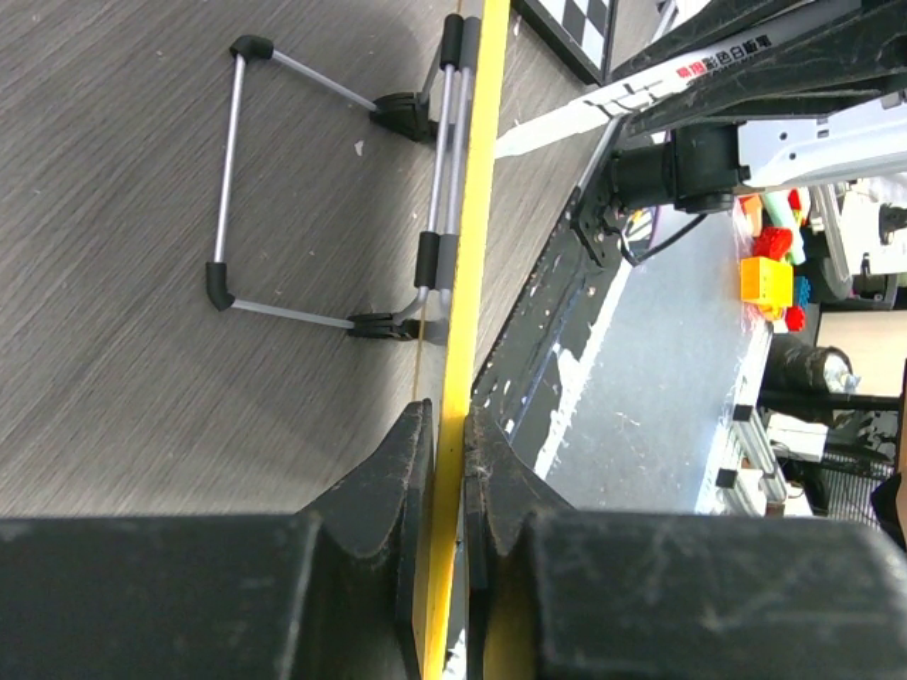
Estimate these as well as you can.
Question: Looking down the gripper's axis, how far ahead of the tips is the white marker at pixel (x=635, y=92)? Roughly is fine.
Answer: around 10 cm

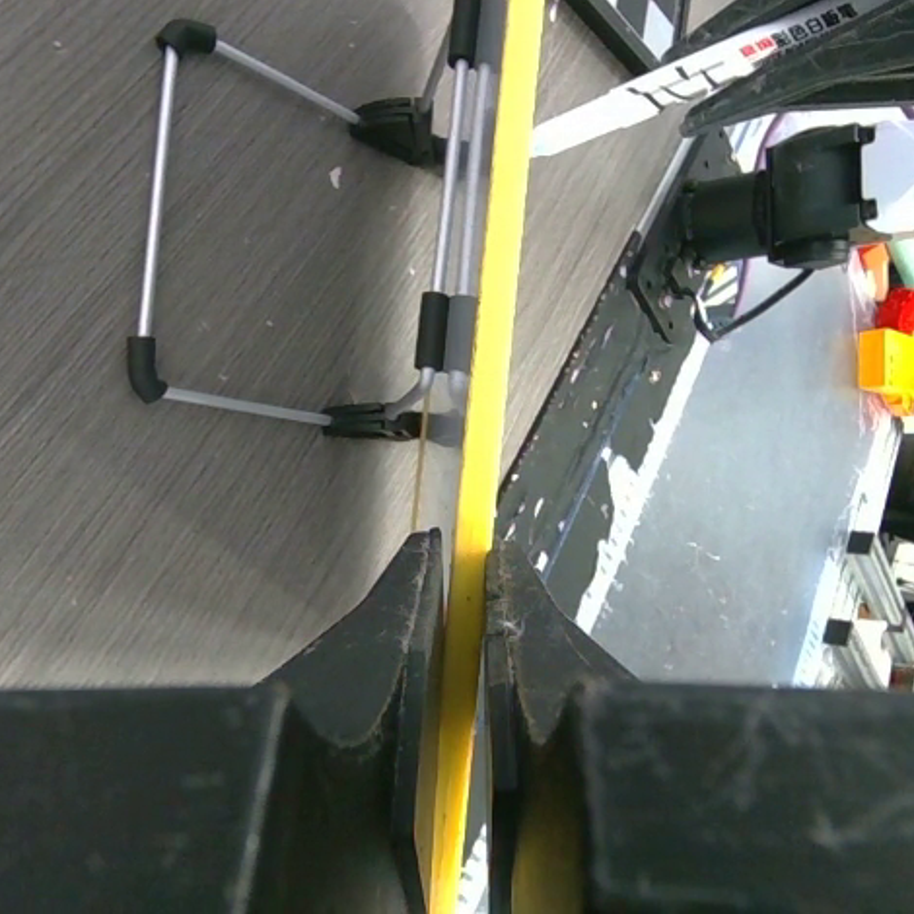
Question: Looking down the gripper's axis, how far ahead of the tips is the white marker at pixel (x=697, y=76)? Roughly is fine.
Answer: around 12 cm

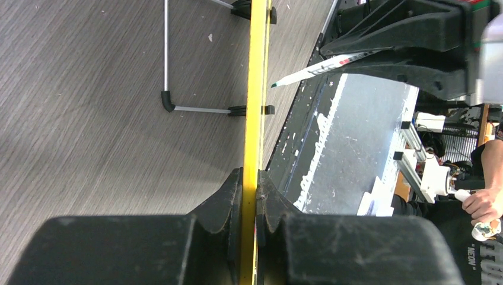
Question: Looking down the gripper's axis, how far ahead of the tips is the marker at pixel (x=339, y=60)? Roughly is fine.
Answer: around 13 cm

